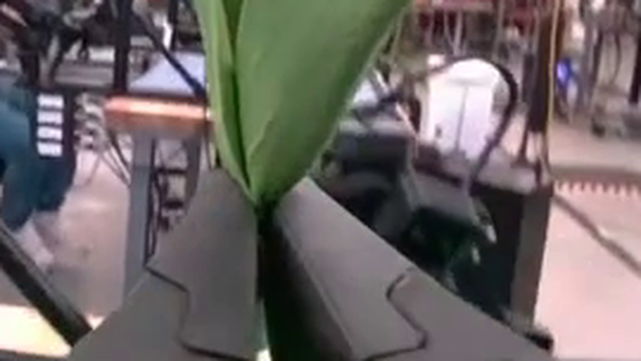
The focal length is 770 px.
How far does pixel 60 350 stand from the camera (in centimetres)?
79.9

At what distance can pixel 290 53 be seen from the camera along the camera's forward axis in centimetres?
9.4

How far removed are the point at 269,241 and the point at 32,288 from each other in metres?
0.63

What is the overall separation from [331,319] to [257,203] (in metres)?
0.03

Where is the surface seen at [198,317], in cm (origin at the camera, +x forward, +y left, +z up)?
(6.7, 1.1, -1.2)

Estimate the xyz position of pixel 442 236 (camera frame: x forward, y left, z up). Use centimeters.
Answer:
(48.4, -6.9, -3.2)

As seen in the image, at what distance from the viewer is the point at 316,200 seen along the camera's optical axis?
9.8cm

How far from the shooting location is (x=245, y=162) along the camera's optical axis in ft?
0.34

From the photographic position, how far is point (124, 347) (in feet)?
0.20

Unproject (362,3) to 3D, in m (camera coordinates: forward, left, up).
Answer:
(0.089, -0.004, 0.020)

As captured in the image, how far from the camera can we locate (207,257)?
7.9 centimetres

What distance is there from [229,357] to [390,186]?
0.46m

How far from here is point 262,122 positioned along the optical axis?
98 mm

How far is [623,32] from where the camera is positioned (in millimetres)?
4874

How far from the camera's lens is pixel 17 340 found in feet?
2.63
